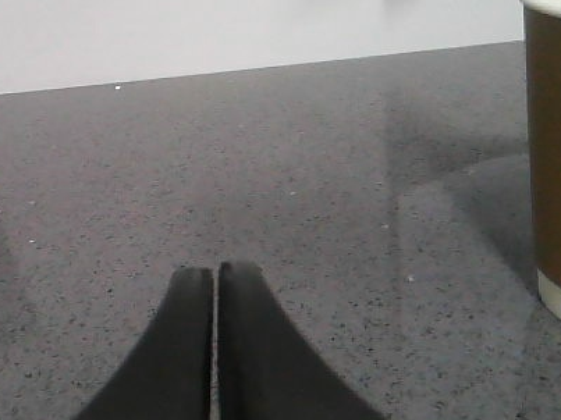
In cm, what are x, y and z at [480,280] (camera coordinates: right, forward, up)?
(8.4, 30.7, -2.9)

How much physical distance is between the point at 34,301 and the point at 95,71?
37.9 centimetres

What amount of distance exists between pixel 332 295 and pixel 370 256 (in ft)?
0.117

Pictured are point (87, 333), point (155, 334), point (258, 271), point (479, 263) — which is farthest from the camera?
point (479, 263)

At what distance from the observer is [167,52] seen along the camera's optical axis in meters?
0.634

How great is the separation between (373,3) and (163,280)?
41.0 centimetres

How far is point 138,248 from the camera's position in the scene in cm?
34.3

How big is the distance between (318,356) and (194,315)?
0.061 ft

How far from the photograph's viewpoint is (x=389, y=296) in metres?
0.301

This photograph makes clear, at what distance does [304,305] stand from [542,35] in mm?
140

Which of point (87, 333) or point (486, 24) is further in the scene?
point (486, 24)

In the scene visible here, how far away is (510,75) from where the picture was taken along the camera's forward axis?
0.555 metres

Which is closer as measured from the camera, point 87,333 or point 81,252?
point 87,333

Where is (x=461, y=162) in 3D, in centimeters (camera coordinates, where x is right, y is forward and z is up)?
(10.6, 41.7, 2.9)

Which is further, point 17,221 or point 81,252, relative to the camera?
point 17,221

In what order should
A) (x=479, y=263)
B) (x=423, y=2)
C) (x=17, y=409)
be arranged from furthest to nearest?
1. (x=423, y=2)
2. (x=479, y=263)
3. (x=17, y=409)

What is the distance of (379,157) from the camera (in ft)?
1.412

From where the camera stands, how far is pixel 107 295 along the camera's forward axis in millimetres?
307

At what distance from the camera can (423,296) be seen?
0.300 m

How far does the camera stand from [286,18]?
63.1 centimetres

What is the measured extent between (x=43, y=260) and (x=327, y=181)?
16.4cm

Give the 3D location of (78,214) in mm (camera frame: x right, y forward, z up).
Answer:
(-113, 380, -3)

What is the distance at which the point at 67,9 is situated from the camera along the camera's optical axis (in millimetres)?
609
